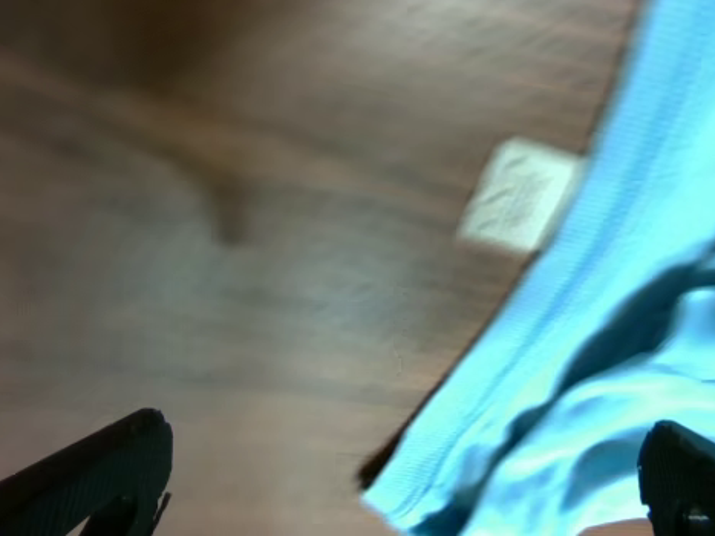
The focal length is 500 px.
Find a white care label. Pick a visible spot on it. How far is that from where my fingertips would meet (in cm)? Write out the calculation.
Where the fingertips would meet: pixel (403, 437), depth ~ 9.5 cm
White care label: pixel (535, 173), depth ~ 12.0 cm
Ahead = object depth - fingertip depth = 12.0 - 9.5 = 2.5 cm
Right of the fingertips ~ 3.2 cm
Down from the fingertips ~ -5.5 cm
Straight-line distance = sqrt(ahead**2 + right**2 + down**2) = sqrt(2.5**2 + 3.2**2 + (-5.5)**2) = 6.8 cm
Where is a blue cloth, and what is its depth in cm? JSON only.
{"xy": [698, 313], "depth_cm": 13.5}
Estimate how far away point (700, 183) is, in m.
0.129
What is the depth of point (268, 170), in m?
0.110
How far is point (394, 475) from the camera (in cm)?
17.0
